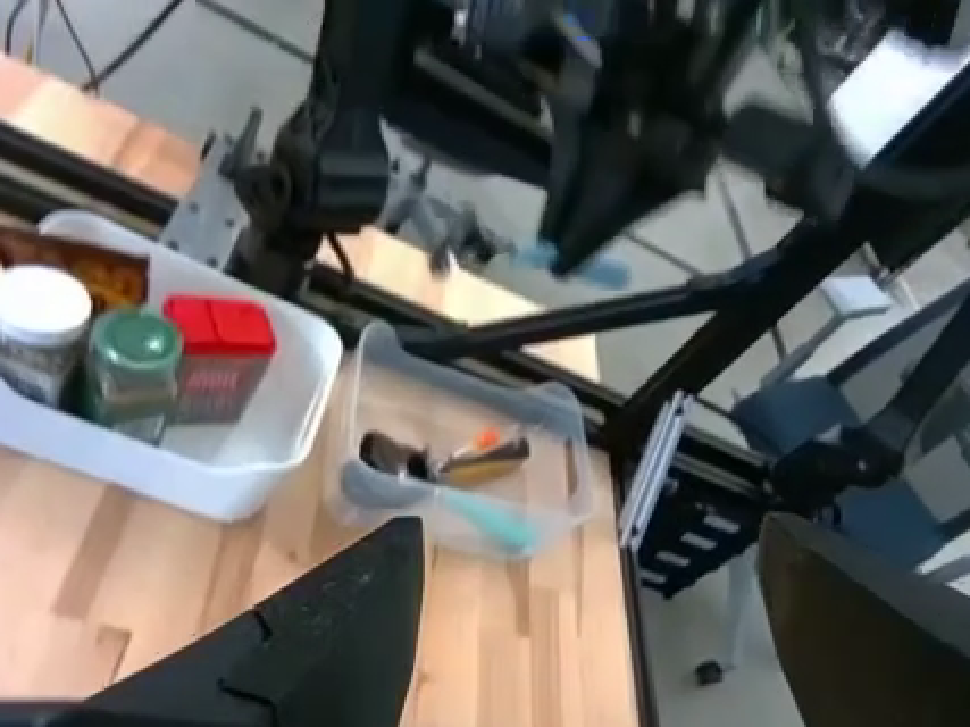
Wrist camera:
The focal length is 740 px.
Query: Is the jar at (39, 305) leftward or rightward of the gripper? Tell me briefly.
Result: Relative to the gripper, the jar at (39, 305) is on the left.
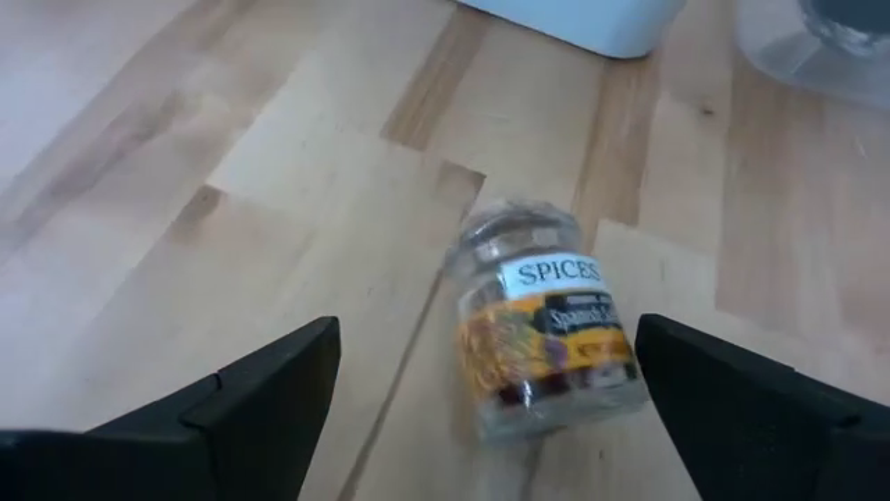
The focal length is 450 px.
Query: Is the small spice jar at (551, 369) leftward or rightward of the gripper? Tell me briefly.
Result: Relative to the gripper, the small spice jar at (551, 369) is on the right.
